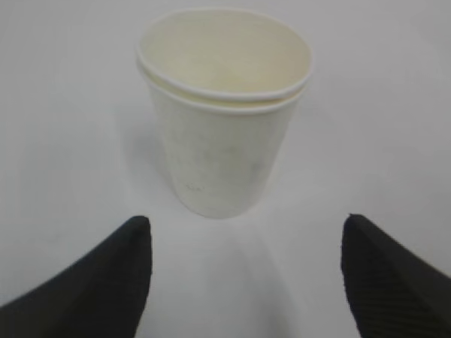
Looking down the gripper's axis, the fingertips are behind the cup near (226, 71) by 0.095 m.
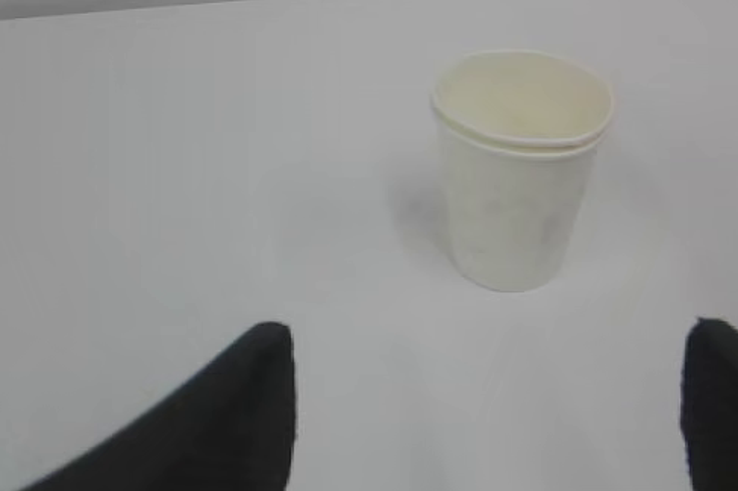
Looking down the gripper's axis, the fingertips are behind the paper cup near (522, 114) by 0.223 m.
